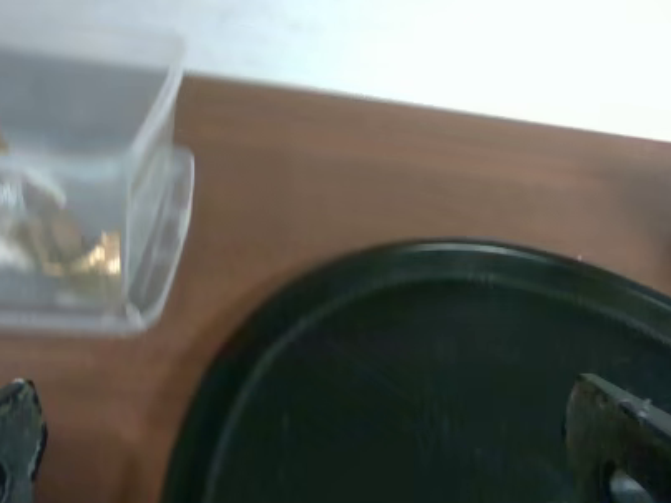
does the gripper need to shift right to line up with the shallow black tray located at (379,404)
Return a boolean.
True
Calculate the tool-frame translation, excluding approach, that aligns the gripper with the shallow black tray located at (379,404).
Right 3.8 cm / down 13.5 cm.
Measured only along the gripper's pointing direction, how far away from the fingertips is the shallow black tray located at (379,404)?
13.5 cm.
